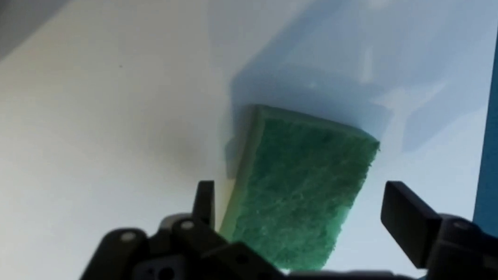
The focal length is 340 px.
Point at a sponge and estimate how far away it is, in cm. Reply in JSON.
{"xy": [301, 185], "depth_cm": 17.1}
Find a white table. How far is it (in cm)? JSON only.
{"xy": [71, 175], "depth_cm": 16.6}
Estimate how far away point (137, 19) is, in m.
0.14
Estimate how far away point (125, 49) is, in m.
0.15
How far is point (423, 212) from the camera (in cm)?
12.9
